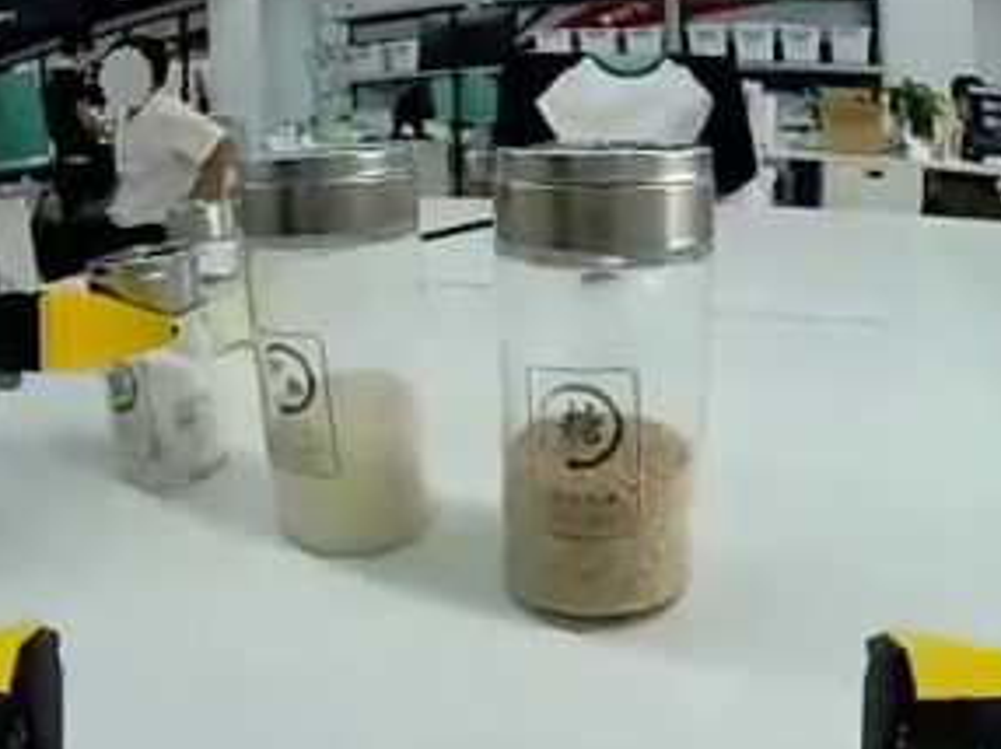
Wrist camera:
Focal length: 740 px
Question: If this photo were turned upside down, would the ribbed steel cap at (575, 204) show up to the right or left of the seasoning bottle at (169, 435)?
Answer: left

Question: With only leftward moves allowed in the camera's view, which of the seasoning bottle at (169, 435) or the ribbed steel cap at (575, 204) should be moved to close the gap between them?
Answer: the ribbed steel cap

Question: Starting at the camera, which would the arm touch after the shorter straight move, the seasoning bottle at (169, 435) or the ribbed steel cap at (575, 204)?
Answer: the ribbed steel cap

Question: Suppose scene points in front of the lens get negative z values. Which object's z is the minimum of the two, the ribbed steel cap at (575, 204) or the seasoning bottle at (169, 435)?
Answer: the seasoning bottle

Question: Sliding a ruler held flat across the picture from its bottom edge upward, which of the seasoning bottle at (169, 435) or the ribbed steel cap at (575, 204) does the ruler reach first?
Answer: the seasoning bottle

